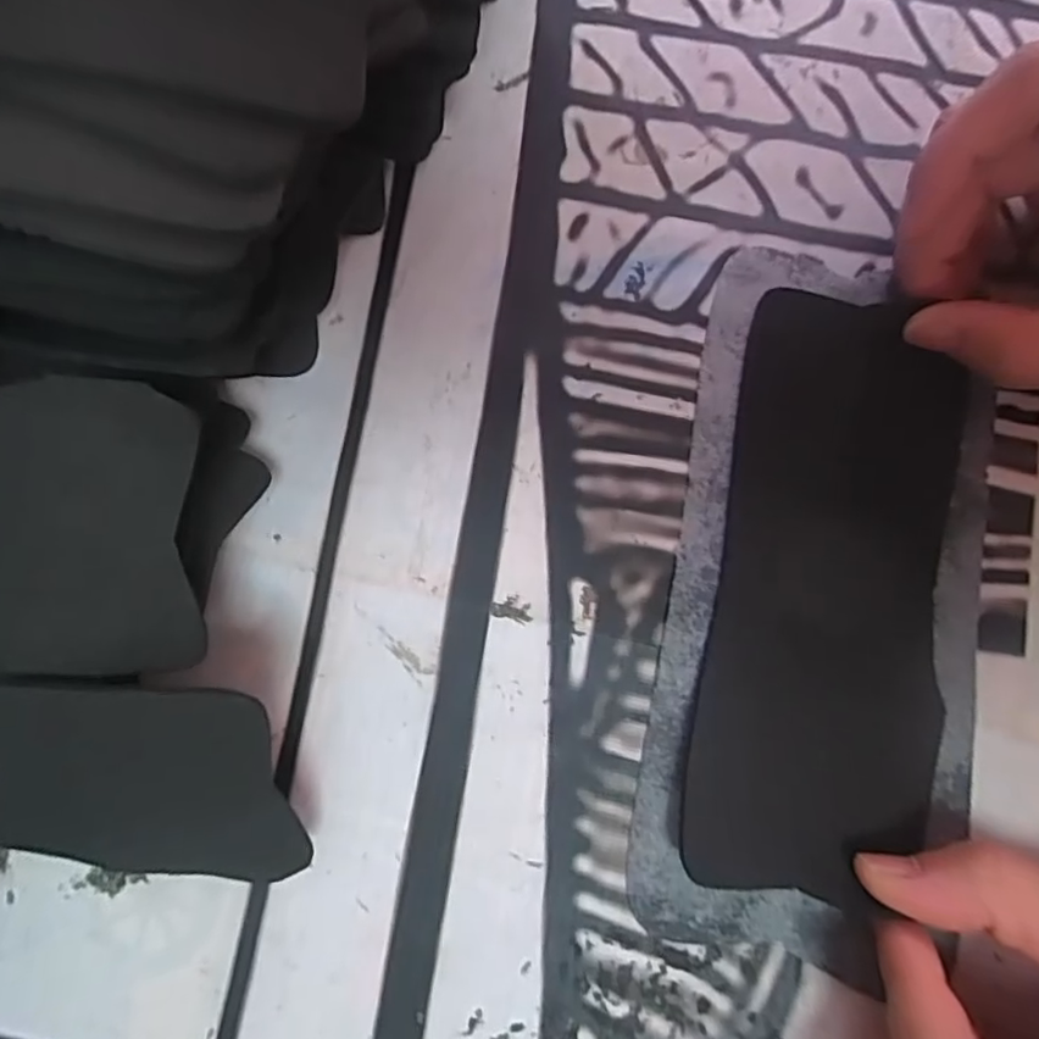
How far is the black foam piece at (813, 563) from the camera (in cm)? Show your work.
Endpoints: (878, 305), (789, 890)
Real size ≈ 18.9 cm
Size in the image = √((878 - 789)² + (890 - 305)²) = 592 px
Focal length ≈ 700 px
Depth = focal length × real size / size in the image = 700 × 18.9 / 592 = 22.3 cm
